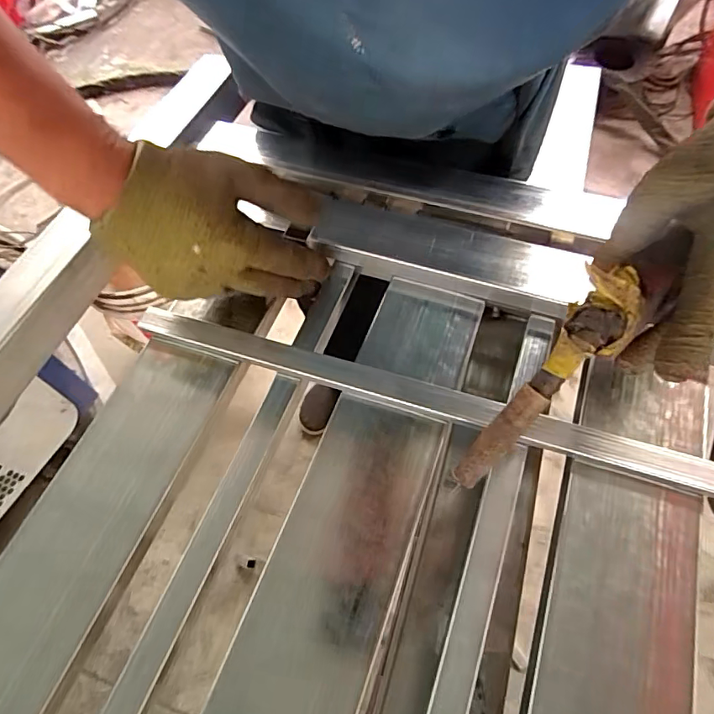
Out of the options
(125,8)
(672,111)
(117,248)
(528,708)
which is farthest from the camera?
(125,8)

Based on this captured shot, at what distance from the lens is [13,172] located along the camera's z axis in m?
1.70

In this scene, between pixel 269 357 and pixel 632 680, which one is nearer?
pixel 632 680

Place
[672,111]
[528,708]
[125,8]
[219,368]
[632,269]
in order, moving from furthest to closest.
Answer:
1. [125,8]
2. [672,111]
3. [219,368]
4. [632,269]
5. [528,708]

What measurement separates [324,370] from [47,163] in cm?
21.9

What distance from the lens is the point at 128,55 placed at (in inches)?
78.01

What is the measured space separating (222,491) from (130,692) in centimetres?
11.5

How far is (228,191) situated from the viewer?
0.32 m

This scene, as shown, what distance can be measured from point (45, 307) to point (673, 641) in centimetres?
47.3

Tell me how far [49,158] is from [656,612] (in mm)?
444

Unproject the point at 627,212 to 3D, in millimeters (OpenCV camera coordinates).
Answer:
(168, -90, 303)

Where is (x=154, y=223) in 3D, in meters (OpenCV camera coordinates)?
(-0.128, -0.084, 0.308)

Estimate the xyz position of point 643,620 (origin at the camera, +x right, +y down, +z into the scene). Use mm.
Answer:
(161, 148, 274)

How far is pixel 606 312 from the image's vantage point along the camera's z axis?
272 millimetres

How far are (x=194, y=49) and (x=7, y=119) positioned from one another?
211.8cm

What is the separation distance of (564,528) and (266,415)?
0.21m

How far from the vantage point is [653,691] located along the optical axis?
257mm

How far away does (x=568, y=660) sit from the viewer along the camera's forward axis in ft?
0.86

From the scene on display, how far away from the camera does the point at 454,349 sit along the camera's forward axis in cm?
36.7

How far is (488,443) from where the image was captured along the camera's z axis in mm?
291

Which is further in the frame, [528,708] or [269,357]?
[269,357]

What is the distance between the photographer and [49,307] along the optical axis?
0.38 meters

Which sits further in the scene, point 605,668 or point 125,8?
point 125,8
